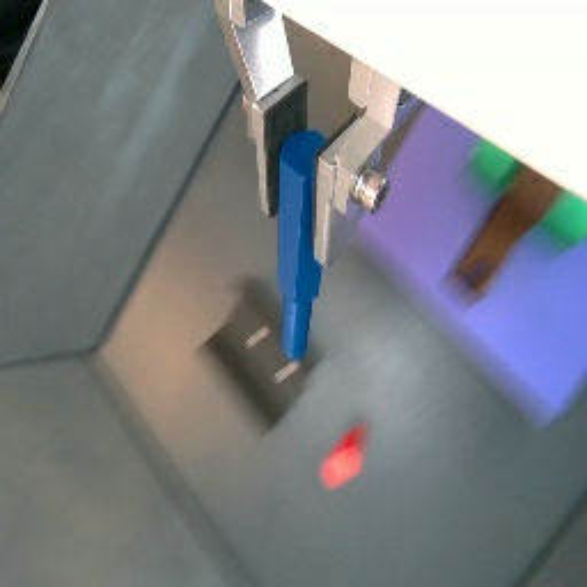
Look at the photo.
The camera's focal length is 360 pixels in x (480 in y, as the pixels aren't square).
What's the camera depth reading for the spot at (260, 482)? A rough figure will do. Answer in a sentence.
Relative to the camera, the spot at (260, 482) sits at a depth of 46 centimeters.
Find the depth of the spot at (340, 163). A rough figure will do. Answer in a sentence.
The spot at (340, 163) has a depth from the camera of 11 centimeters.
How far is the spot at (448, 267) from me, looking through this camera? A rough figure will do. Answer in a sentence.
The spot at (448, 267) appears at a camera distance of 35 centimeters.
What is the depth value of the spot at (56, 565)? A rough figure will do. Answer in a sentence.
Along the camera's viewing axis, the spot at (56, 565) is 42 centimeters out.
